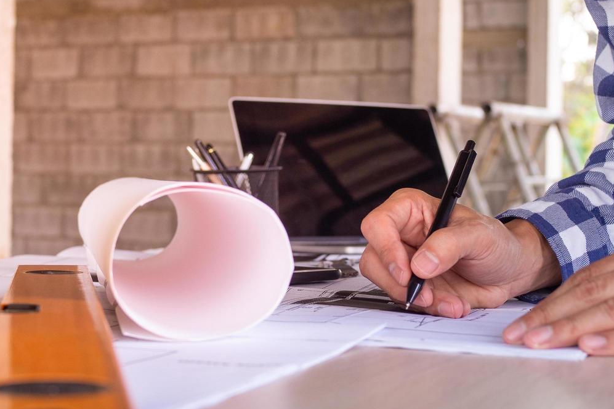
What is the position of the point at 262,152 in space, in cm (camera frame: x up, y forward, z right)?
(10, 156, -9)

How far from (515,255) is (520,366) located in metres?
0.31

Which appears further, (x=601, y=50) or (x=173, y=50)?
(x=173, y=50)

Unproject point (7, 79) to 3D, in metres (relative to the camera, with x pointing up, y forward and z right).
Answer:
(0.39, 2.52, -0.93)

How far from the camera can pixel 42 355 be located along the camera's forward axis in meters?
0.33

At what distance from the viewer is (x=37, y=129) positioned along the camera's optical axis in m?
6.90

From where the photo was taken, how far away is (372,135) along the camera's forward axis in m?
1.63

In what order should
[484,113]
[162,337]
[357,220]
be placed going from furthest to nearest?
[484,113] → [357,220] → [162,337]

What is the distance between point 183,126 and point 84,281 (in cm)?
589

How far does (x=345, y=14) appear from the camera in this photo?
6048 mm

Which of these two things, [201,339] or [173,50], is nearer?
[201,339]

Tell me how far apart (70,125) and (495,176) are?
3.46 m

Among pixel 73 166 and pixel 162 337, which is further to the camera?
pixel 73 166

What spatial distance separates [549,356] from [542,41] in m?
5.43

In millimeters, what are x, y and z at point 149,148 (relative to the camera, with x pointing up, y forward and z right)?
(448, 6582, -1261)

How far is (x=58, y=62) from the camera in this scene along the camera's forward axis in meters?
6.83

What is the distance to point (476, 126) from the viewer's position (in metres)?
5.11

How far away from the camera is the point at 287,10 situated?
615 cm

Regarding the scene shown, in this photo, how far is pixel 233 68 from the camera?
6.35 meters

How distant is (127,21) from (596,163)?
19.8 feet

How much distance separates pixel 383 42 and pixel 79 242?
299cm

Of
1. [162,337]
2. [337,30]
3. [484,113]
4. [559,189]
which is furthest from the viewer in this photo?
[337,30]

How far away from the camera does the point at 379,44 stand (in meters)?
5.94
